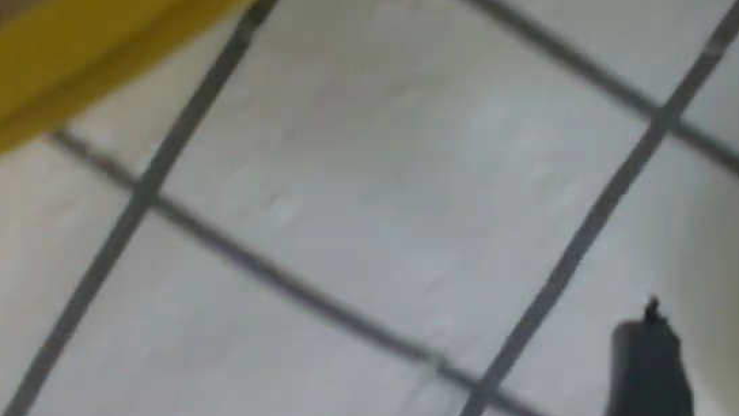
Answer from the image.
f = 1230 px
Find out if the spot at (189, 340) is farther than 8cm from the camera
yes
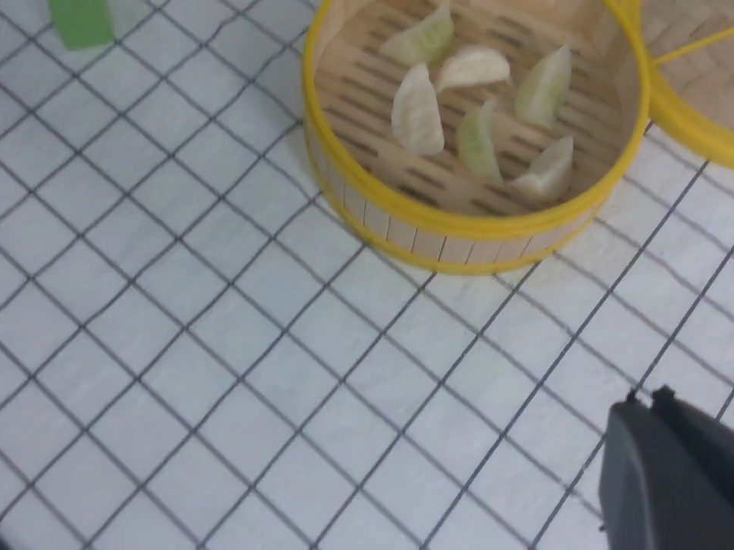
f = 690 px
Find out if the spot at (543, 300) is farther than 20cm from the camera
yes
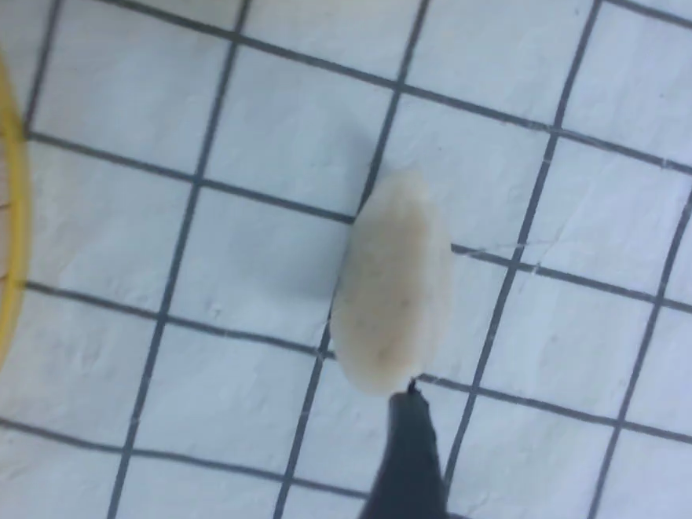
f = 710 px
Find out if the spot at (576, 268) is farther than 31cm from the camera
no
